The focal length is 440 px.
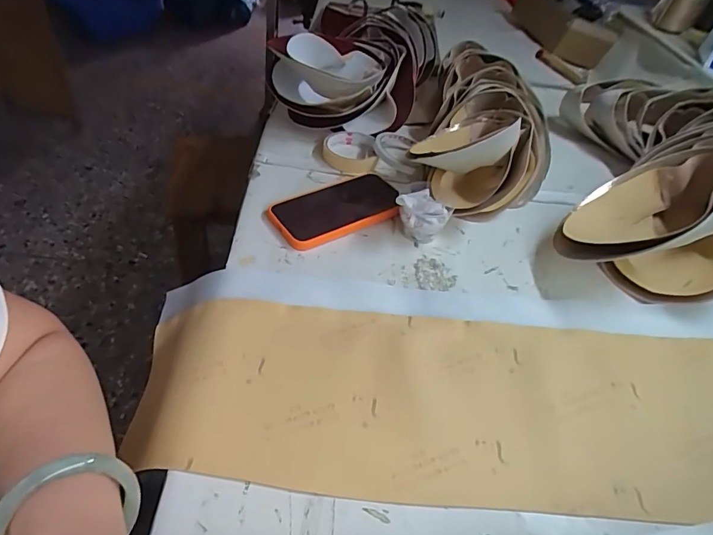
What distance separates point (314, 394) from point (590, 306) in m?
0.312

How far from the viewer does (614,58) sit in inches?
46.43

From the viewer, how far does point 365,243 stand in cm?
51.3

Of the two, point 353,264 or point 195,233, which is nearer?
point 353,264

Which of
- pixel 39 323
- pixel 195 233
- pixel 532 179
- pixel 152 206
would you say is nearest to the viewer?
pixel 39 323

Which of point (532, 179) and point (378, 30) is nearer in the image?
point (532, 179)

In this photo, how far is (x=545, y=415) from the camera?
1.259 ft

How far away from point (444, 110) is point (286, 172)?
272 millimetres

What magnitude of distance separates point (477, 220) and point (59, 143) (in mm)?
1857

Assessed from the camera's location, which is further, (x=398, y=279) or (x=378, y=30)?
(x=378, y=30)

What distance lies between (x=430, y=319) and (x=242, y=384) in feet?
0.623

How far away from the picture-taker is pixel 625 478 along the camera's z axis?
0.352m

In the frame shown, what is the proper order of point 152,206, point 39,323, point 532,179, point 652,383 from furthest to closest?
point 152,206
point 532,179
point 652,383
point 39,323

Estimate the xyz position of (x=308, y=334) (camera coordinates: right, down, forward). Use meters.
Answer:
(-0.046, 0.062, 0.398)

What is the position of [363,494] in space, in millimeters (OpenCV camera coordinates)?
(4, 162, 313)

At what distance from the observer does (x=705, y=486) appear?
362 mm

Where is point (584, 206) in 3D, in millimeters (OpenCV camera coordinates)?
(268, -73, 549)

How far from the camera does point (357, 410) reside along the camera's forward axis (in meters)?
0.358

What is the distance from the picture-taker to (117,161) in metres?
1.697

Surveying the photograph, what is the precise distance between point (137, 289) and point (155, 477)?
1.135 metres

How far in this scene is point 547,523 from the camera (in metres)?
0.322

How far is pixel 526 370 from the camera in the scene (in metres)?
0.413

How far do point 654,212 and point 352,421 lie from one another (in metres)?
0.480
